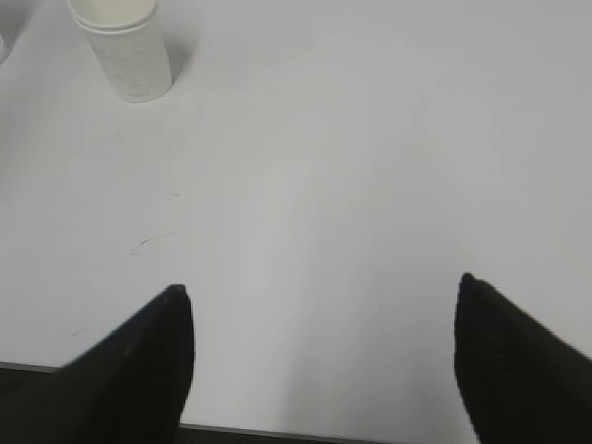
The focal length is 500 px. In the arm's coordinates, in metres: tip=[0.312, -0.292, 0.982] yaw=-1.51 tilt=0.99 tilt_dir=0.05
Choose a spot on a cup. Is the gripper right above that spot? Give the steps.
Cup: pixel (123, 39)
Going straight down, the gripper lands at: (313, 442)
Offset right in the picture ≈ -0.144 m
Offset up in the picture ≈ 0.274 m
Picture right, in the arm's axes = (cos(yaw), sin(yaw)) = (cos(-1.51), sin(-1.51)) = (0.061, -0.998)
Picture up, in the arm's axes = (-sin(yaw), cos(yaw)) = (0.998, 0.061)
Move = offset right * picture right + offset up * picture up = -0.144 * (0.061, -0.998) + 0.274 * (0.998, 0.061) = (0.265, 0.160) m
Goal = tip + move = (0.312, -0.292) + (0.265, 0.160) = (0.577, -0.132) m
Distance to move = sqrt(0.265^2 + 0.160^2) = 0.310 m
Lined up (within 0.02 m)? 0.310 >= 0.02, so no
